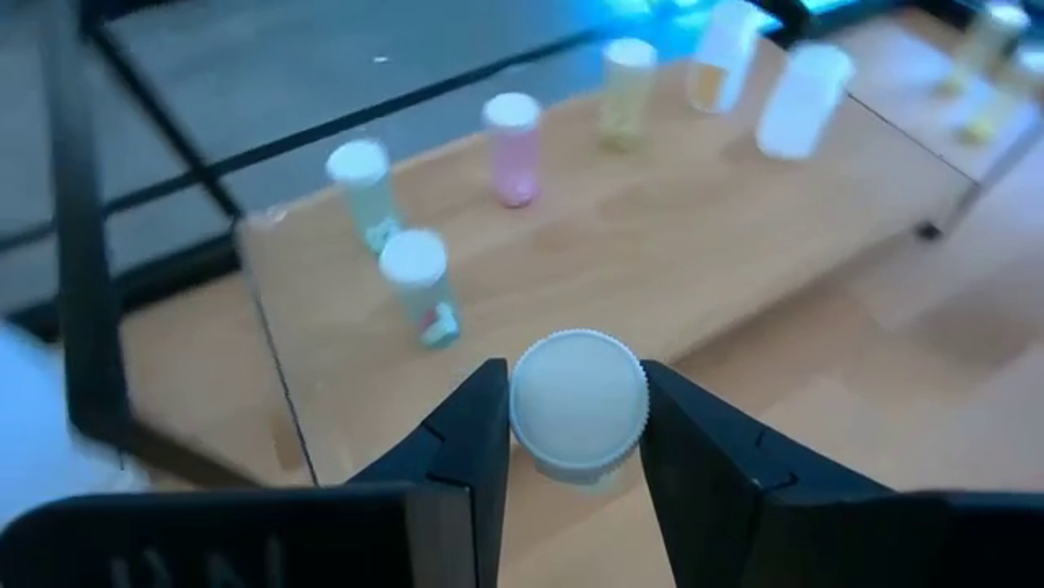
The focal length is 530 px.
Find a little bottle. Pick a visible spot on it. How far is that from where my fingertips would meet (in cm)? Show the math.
Where the fingertips would meet: pixel (575, 391), depth ~ 11.0 cm
Little bottle: pixel (579, 405), depth ~ 9.6 cm
Forward = object depth - fingertip depth = 9.6 - 11.0 = -1.4 cm
Right of the fingertips ~ 0.0 cm
Down from the fingertips ~ 0.0 cm
Total distance = sqrt(forward**2 + right**2 + down**2) = sqrt((-1.4)**2 + 0.0**2 + 0.0**2) = 1.4 cm
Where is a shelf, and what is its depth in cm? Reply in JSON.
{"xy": [684, 247], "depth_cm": 29.5}
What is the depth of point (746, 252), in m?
0.292
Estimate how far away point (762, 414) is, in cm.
28.7
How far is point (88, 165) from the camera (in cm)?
14.4
